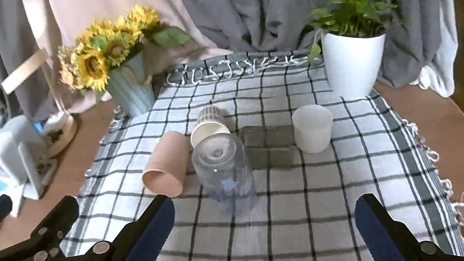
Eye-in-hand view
Suppose a toss meant for the white cup at 312,128 hit the patterned paper cup at 210,127 instead. Did it go wide to the left or right of the target, as seen by the camera?
Answer:
left
To decrease the gap between the patterned paper cup at 210,127 and the white cup at 312,128 by moving only the patterned paper cup at 210,127, do I sweep it left or right in the image?
Answer:
right
